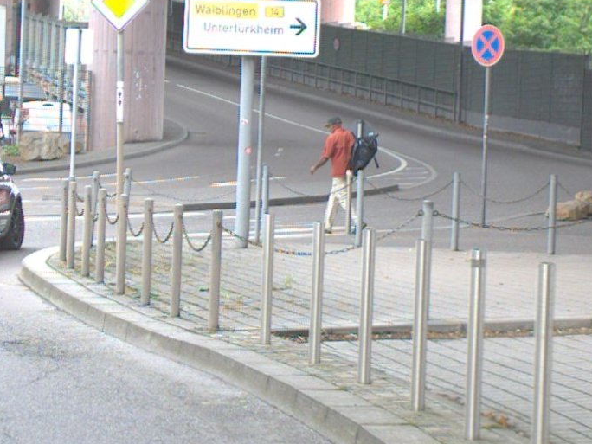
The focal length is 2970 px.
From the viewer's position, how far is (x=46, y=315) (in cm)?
2604

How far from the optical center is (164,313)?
23.9 meters

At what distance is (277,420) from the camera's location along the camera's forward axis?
17.1 metres

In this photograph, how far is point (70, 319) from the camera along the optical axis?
25740 mm

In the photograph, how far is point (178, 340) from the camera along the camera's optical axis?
2203cm

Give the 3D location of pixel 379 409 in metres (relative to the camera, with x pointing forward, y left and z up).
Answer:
(16.11, -0.45, -1.01)

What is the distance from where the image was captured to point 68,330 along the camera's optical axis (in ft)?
80.4

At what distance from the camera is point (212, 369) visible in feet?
67.9

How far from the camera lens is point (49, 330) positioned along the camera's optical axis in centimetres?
2455

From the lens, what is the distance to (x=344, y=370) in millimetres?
18771
